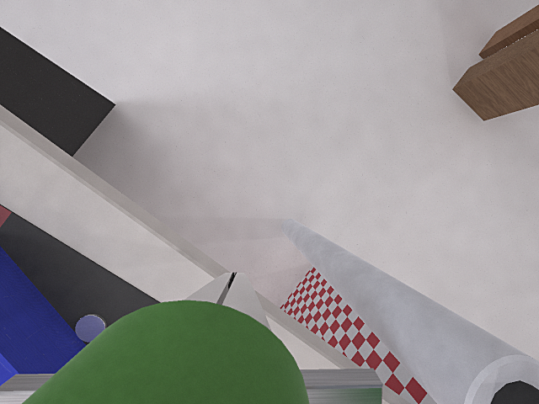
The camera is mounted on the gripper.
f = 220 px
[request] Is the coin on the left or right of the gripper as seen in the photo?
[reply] left
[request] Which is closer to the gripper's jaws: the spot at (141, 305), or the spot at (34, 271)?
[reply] spot at (141, 305)
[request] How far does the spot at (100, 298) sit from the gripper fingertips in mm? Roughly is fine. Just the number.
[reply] 108
